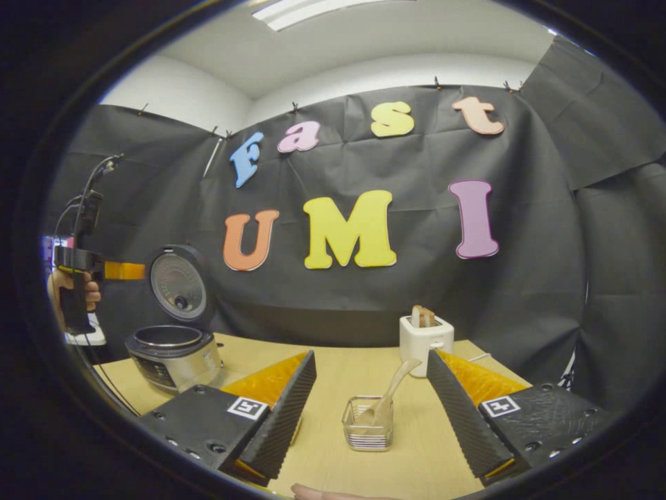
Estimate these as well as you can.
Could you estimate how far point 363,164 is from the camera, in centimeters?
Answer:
About 86.3 cm.
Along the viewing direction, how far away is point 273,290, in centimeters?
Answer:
About 92.1 cm.
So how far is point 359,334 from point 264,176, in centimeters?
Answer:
About 93.6 cm.
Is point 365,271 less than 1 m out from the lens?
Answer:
Yes.
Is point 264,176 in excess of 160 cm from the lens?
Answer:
No.
